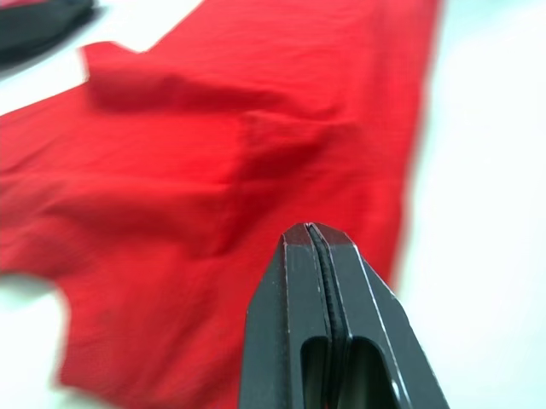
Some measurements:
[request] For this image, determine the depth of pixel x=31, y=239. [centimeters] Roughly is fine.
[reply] Approx. 16 cm.
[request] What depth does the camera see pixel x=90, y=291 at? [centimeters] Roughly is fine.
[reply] Approx. 14 cm.
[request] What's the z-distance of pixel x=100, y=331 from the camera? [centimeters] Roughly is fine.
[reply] Approx. 13 cm.
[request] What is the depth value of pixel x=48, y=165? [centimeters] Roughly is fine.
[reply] Approx. 22 cm.
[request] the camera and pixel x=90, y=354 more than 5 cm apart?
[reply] Yes.
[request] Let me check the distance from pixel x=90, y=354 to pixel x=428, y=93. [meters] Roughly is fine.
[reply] Approx. 0.22 m.
